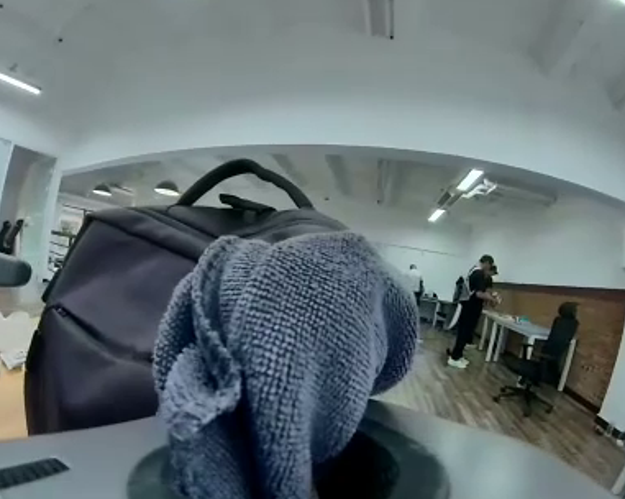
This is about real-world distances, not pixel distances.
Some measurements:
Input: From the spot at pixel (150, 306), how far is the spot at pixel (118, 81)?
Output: 4.68 metres
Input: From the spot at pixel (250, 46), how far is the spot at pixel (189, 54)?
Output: 0.87 metres
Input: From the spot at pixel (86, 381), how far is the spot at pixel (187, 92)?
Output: 3.45 metres
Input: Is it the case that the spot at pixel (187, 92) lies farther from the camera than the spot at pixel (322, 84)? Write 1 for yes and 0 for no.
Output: 1
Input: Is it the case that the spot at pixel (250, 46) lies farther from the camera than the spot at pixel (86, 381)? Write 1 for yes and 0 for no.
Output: 1
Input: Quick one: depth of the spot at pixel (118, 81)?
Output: 2.79 metres
